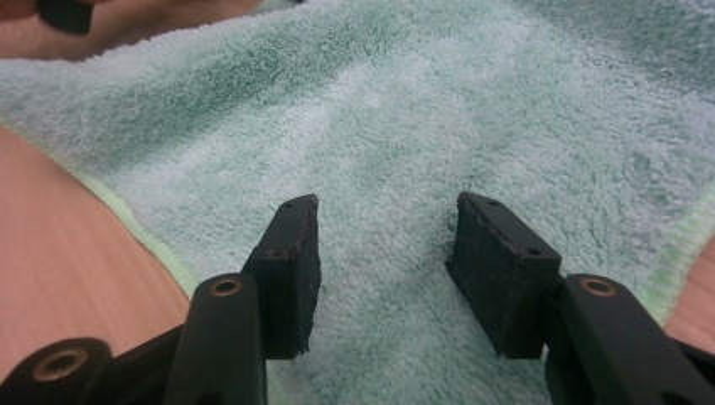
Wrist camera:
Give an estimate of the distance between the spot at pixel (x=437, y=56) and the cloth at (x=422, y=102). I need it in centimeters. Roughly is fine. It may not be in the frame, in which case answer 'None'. 3 centimetres
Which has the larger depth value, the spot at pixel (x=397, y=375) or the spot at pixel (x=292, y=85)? the spot at pixel (x=292, y=85)
